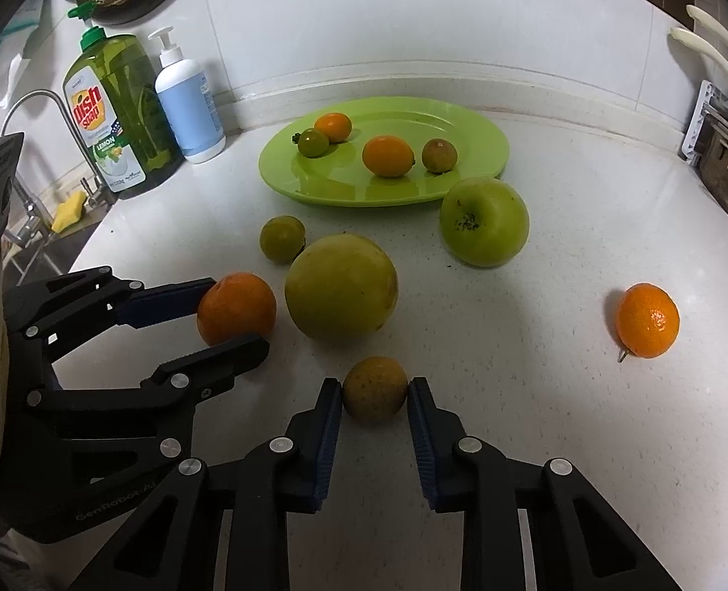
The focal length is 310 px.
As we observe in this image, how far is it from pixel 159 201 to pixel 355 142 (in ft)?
0.73

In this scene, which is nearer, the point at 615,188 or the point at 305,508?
the point at 305,508

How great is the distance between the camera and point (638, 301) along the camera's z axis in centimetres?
10.8

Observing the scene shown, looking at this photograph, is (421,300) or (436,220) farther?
(436,220)

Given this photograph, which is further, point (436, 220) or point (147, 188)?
point (147, 188)

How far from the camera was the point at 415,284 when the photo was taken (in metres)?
0.17

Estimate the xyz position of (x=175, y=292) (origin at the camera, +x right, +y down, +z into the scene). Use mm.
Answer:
(-93, -2, 132)

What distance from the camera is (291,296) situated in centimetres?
12.8

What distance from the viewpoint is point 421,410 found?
9.4cm

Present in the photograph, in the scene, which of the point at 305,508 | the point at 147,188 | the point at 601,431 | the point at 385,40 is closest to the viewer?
the point at 305,508

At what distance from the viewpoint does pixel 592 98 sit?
0.27 meters

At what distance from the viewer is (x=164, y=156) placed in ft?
0.96

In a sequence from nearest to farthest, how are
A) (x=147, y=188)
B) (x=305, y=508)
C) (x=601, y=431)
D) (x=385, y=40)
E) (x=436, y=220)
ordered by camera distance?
(x=305, y=508) → (x=601, y=431) → (x=436, y=220) → (x=385, y=40) → (x=147, y=188)

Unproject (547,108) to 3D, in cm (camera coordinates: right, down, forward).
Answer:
(23.7, -24.7, 29.6)

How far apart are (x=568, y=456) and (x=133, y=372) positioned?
24.4 cm

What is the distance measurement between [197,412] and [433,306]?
134mm

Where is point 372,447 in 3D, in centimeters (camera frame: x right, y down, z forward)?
(0.3, 6.3, 11.8)

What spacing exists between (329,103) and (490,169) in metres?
0.24

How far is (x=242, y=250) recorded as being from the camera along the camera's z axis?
201 mm

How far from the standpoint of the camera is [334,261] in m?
0.12

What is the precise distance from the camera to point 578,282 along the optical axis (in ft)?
0.50

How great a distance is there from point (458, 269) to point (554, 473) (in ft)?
0.41

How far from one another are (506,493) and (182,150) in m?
0.41
